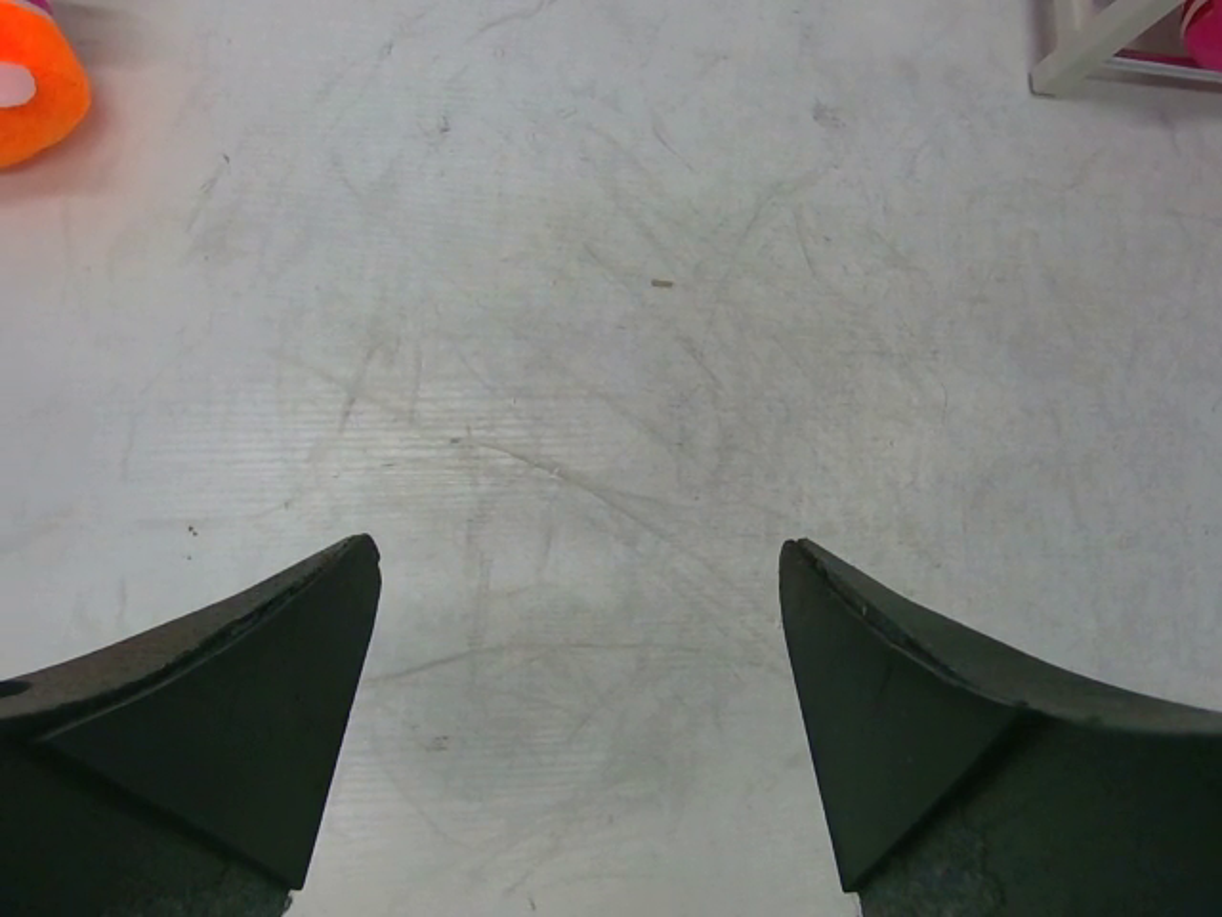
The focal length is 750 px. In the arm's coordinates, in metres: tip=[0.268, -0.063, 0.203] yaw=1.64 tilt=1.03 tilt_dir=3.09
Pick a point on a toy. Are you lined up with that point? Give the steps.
Toy: pixel (44, 85)
Spot straight below the gripper: (513, 559)
Error right in the image ≈ -0.184 m
Error up in the image ≈ 0.172 m
Image right, in the arm's axes = (cos(yaw), sin(yaw)) = (cos(1.64), sin(1.64)) = (-0.069, 0.998)
Image up, in the arm's axes = (-sin(yaw), cos(yaw)) = (-0.998, -0.069)
Move = error right * image right + error up * image up = -0.184 * (-0.069, 0.998) + 0.172 * (-0.998, -0.069) = (-0.159, -0.195) m
Goal = tip + move = (0.268, -0.063) + (-0.159, -0.195) = (0.109, -0.258) m
Distance to move = sqrt((-0.159)^2 + (-0.195)^2) = 0.252 m
Lined up (within 0.02 m)? 0.252 >= 0.02, so no
